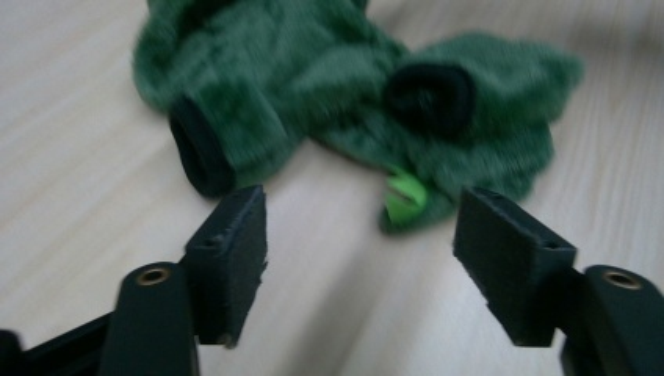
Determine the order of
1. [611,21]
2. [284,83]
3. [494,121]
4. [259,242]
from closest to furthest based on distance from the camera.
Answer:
[259,242]
[494,121]
[284,83]
[611,21]

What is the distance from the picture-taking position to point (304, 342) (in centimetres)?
14.3

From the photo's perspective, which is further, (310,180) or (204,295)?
(310,180)

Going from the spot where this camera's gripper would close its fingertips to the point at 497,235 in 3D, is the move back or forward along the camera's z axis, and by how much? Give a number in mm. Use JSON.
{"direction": "back", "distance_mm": 33}

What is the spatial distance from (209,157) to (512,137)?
0.441 feet

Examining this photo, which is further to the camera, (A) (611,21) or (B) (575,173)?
(A) (611,21)

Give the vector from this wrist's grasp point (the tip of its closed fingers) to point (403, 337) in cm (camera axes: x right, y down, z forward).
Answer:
(2.1, 5.7, 3.2)

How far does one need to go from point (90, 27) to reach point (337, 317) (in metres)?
0.26

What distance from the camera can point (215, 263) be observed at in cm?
6.7

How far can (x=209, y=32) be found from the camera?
23.1cm

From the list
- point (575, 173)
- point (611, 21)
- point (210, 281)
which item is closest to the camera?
point (210, 281)

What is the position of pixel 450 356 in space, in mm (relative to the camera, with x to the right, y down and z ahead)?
(50, 71, 142)

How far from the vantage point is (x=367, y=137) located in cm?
17.7

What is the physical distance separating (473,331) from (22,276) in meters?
0.20

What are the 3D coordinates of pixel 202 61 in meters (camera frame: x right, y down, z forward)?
(-0.071, -0.069, 0.184)

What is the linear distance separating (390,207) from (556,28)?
0.719 ft

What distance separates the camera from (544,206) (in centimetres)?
17.9

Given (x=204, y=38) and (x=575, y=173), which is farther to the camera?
(x=204, y=38)

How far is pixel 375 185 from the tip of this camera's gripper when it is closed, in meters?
0.07

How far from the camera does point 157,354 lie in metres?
0.05

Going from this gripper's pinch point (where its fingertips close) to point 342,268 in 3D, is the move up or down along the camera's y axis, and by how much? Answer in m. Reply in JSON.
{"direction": "down", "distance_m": 0.030}

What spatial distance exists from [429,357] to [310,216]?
0.08 m

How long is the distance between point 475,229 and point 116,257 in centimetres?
15.7

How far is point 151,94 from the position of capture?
18.8 centimetres

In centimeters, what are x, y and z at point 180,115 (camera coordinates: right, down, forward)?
(-6.8, -3.3, 15.2)

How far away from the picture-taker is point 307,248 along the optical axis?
0.537ft

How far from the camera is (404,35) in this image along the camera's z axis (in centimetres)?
24.7
